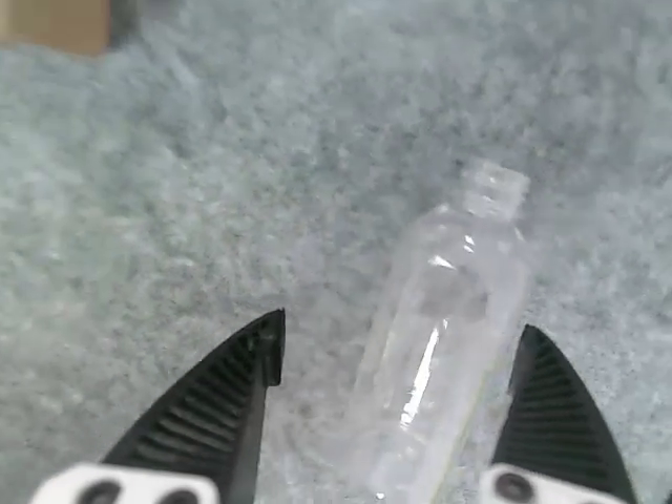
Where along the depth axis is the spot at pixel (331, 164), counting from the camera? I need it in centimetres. 16.1 centimetres
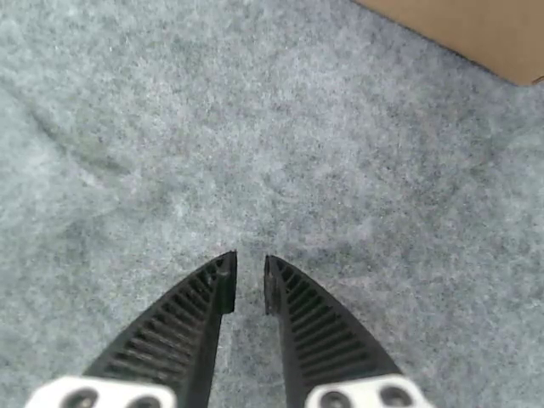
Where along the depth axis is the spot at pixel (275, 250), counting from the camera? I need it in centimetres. 14.5 centimetres
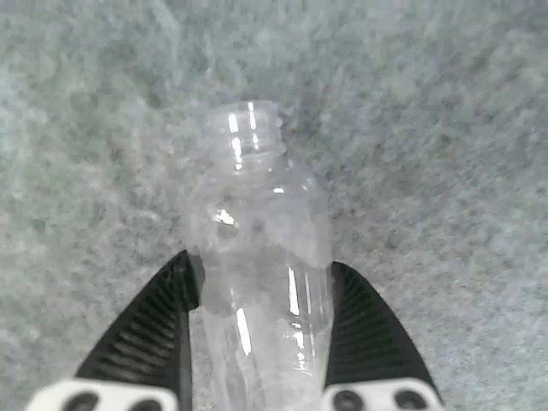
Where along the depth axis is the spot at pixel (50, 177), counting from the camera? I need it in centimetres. 12.6 centimetres
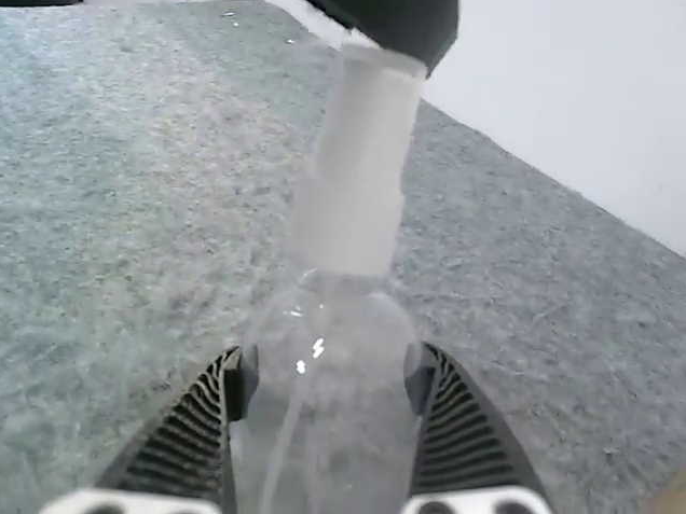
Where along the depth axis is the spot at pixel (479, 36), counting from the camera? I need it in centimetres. 43.2 centimetres
